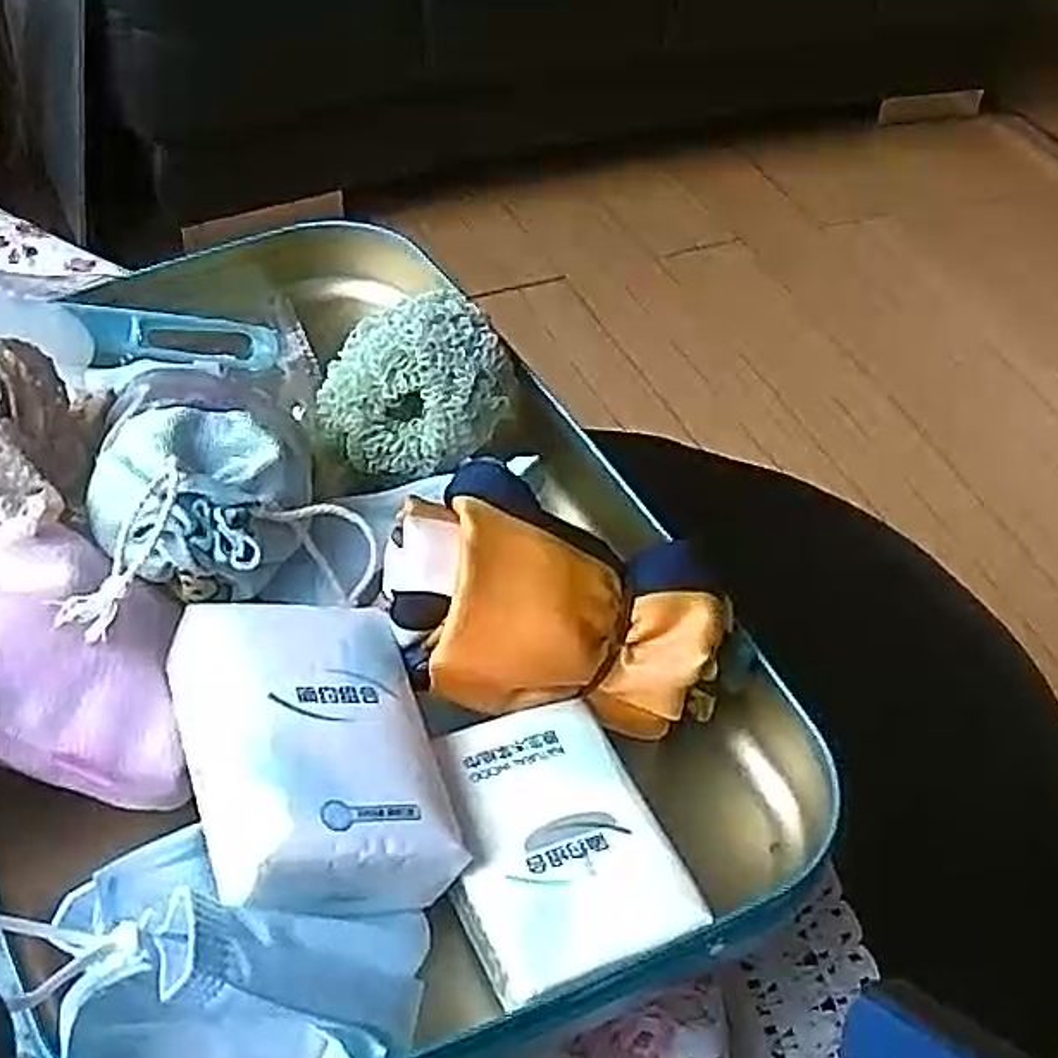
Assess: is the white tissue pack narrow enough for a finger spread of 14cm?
Yep.
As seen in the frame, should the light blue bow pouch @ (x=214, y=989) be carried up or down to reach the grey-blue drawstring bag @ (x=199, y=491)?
up
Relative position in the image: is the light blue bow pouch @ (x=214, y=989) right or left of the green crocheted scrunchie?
left
